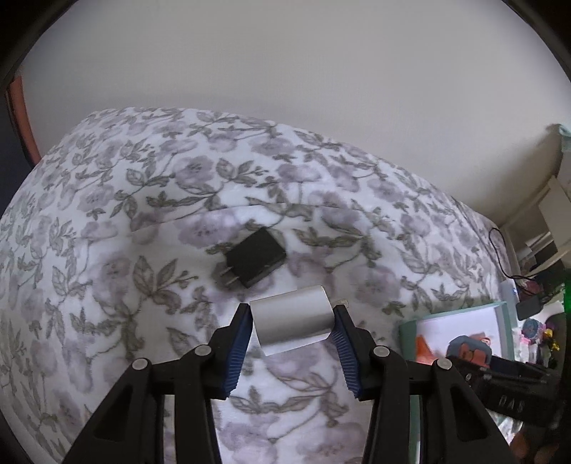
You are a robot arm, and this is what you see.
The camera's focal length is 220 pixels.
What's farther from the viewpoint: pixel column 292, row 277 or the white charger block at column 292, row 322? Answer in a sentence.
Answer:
Of pixel column 292, row 277 and the white charger block at column 292, row 322, the more distant from the viewpoint is pixel column 292, row 277.
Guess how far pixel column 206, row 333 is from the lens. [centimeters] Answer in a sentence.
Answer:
Seen from the camera, pixel column 206, row 333 lies at a depth of 18.9 cm.
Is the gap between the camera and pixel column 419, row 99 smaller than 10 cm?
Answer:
Nope
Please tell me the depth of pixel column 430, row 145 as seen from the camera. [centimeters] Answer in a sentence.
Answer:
From the lens, pixel column 430, row 145 is about 35.9 cm away.
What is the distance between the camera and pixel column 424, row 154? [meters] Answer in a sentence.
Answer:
Looking through the camera, pixel column 424, row 154 is about 0.379 m away.
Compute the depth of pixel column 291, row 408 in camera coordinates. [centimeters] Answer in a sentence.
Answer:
The camera sees pixel column 291, row 408 at a depth of 16.9 cm.
